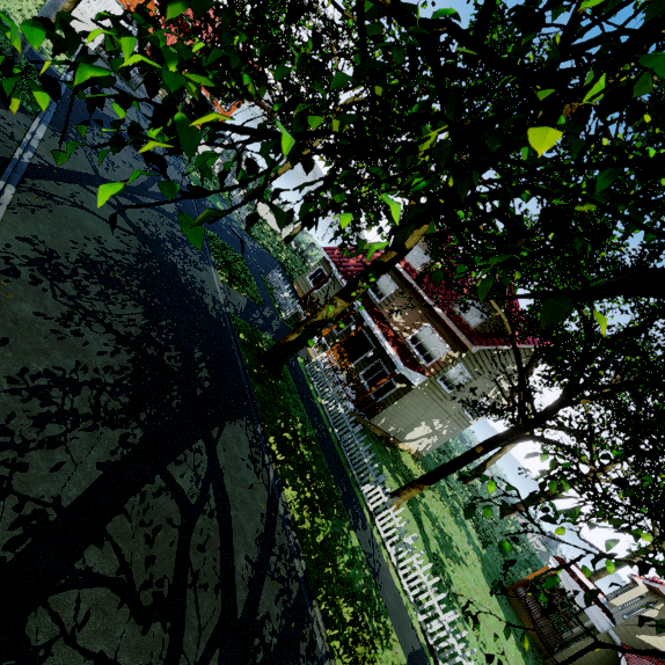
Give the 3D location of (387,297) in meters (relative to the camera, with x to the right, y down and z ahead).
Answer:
(3.05, -1.95, 20.66)

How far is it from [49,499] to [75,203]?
8264 millimetres

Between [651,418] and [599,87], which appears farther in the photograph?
[651,418]

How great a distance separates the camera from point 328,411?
1485 cm

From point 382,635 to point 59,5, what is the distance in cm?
1967

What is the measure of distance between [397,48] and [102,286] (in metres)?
8.22

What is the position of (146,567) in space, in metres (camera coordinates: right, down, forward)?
(-2.59, 3.27, 5.08)

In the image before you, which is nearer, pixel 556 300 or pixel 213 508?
pixel 556 300

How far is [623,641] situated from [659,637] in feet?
4.43

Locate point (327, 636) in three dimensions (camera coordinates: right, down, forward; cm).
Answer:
(-10, 584, 708)

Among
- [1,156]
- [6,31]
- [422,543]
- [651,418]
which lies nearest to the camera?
[6,31]

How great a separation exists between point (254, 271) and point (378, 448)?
11.3 meters

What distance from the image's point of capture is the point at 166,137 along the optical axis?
2.45 m

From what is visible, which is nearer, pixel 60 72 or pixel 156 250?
pixel 156 250

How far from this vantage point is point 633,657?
14.2m

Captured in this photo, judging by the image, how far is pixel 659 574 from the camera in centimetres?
399

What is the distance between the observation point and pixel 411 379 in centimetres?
1675

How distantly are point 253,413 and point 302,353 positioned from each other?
7.36 metres

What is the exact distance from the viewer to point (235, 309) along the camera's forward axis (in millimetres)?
14447

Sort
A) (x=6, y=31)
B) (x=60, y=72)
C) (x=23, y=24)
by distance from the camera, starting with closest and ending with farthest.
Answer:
(x=23, y=24) → (x=6, y=31) → (x=60, y=72)

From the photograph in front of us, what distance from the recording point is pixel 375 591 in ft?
30.9

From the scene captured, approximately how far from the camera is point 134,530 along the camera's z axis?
528cm

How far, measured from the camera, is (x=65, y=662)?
12.3ft
